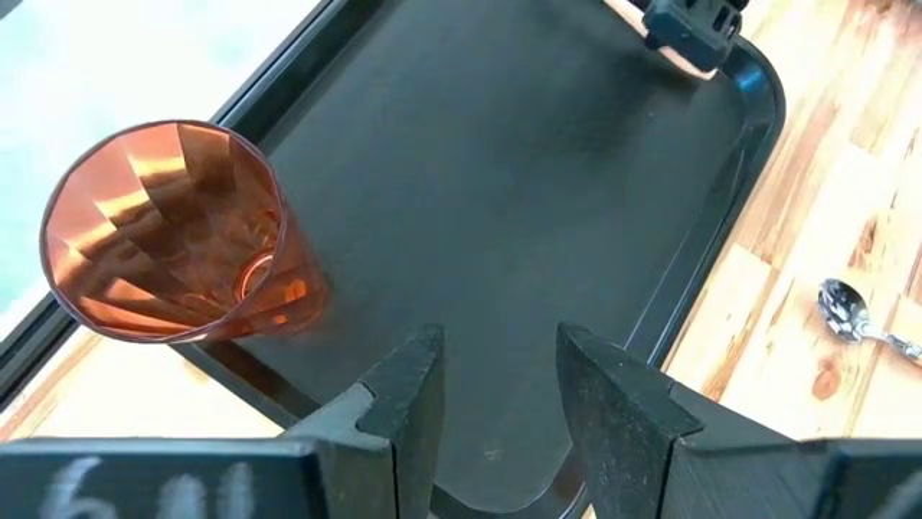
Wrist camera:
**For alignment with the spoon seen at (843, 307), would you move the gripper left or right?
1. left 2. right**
2.

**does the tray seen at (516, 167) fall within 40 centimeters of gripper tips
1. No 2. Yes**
2.

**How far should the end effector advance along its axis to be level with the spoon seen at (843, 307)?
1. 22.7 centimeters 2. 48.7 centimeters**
1.

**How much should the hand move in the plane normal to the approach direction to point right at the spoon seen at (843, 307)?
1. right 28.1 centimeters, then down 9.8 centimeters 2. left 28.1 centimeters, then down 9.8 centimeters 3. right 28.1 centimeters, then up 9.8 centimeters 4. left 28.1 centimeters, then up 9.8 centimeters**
1.

